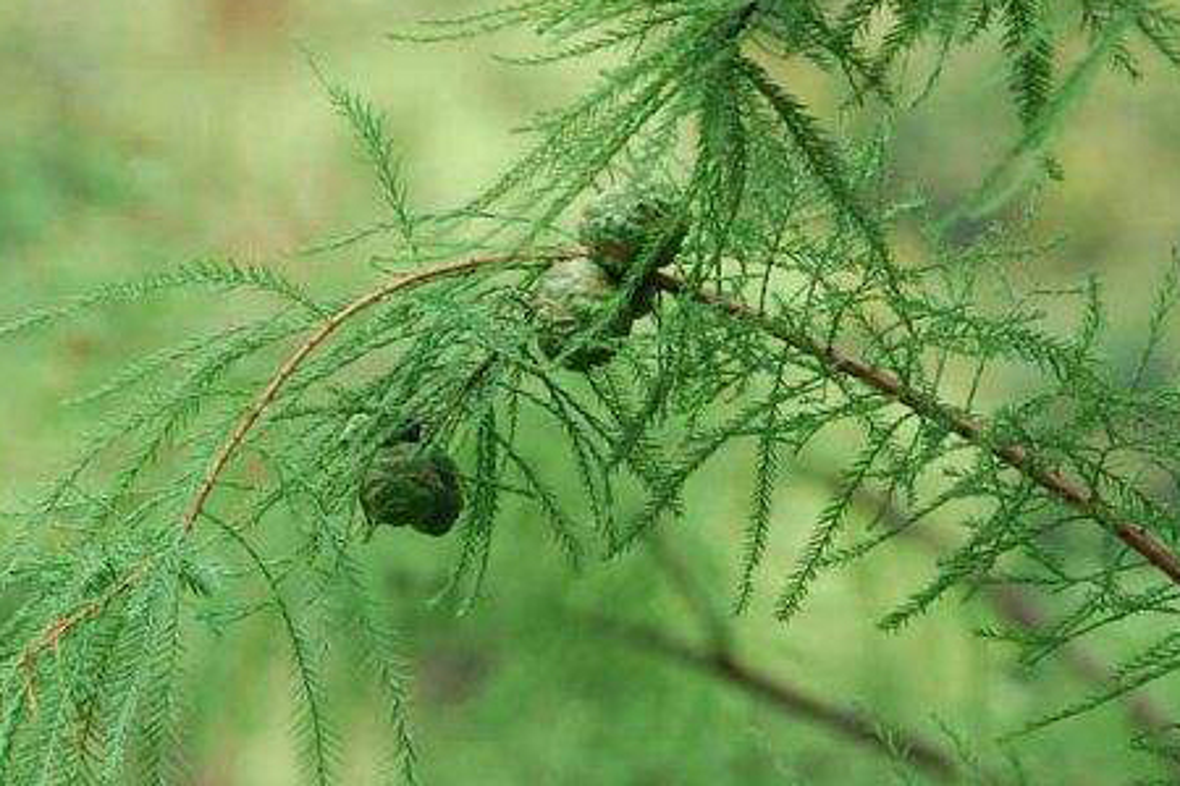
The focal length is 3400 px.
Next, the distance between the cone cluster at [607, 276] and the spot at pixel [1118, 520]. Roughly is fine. 13 cm
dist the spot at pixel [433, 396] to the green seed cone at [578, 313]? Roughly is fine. 5 cm
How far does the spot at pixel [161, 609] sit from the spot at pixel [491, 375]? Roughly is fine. 11 cm
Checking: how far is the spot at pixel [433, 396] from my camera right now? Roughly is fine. 77 cm
